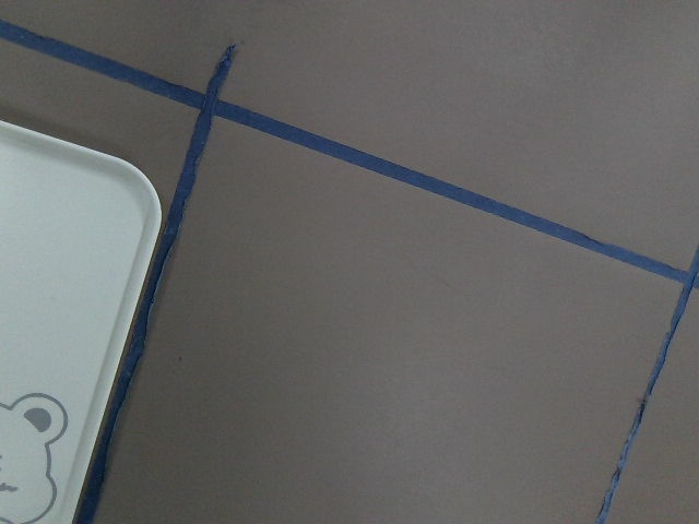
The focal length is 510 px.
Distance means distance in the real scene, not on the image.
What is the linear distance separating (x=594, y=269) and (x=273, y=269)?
0.821ft

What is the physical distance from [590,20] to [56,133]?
37.1cm

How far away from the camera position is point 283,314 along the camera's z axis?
1.144ft

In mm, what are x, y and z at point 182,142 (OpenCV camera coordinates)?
(-105, -77, 319)

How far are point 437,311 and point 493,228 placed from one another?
0.074 metres

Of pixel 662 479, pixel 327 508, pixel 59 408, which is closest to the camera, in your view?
pixel 59 408

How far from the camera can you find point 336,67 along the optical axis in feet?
1.096

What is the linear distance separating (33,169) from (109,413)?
0.524 ft

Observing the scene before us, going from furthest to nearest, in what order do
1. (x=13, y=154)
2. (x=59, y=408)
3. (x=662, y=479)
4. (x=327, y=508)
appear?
1. (x=662, y=479)
2. (x=327, y=508)
3. (x=59, y=408)
4. (x=13, y=154)

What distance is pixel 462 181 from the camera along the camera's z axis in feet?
1.195

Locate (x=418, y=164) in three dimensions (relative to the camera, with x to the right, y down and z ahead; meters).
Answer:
(0.048, -0.070, 0.355)

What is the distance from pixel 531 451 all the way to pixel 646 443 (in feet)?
0.365

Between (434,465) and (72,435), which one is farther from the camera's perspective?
(434,465)

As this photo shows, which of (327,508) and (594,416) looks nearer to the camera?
(327,508)

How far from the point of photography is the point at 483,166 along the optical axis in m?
0.366

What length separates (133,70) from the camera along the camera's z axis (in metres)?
0.308

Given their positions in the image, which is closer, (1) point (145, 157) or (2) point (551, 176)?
(1) point (145, 157)

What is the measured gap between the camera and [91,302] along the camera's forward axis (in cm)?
31.8

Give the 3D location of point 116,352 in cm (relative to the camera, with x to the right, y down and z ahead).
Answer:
(-14.8, 5.5, 32.3)

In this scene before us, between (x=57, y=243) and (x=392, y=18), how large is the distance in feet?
0.846

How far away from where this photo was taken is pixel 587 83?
1.232 ft

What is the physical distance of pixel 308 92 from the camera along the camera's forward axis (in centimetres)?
33.2

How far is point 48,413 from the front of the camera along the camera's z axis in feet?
1.053
